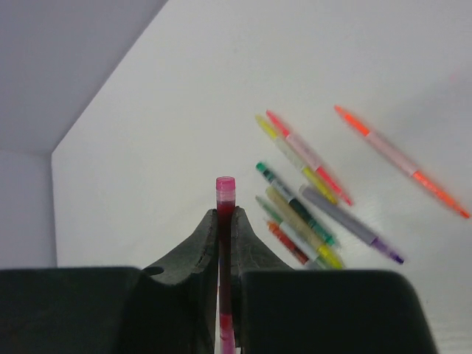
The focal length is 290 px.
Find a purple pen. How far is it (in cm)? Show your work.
Pixel: (361, 230)
Opposite edges: (301, 186), (403, 262)
Apparent size = √((403 − 301)² + (262 − 186)²) = 127 px
Real size ≈ 10.5 cm
Distance from the camera = focal length × real size ÷ apparent size = 290 × 10.5 ÷ 127 = 24.0 cm
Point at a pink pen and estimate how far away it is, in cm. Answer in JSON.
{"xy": [293, 139], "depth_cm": 29.4}
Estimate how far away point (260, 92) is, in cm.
33.2
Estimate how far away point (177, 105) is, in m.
0.435
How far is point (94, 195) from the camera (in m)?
0.588
